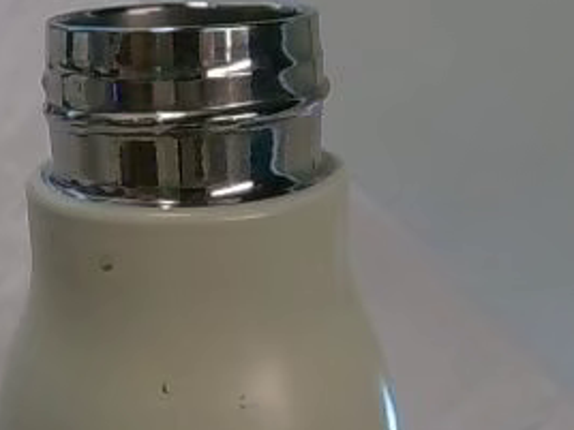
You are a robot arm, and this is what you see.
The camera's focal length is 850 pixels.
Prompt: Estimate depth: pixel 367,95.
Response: Somewhere near 72.9 cm.

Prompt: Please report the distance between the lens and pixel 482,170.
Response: That's 73.9 cm.

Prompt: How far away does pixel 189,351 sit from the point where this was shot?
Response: Pixel 189,351 sits about 11.7 cm away.

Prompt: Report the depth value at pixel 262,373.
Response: Its depth is about 12.0 cm.

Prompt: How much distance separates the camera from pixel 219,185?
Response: Approximately 11.6 cm.

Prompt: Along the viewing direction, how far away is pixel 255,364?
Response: Around 12.0 cm.

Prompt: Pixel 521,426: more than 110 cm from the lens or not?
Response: Nope

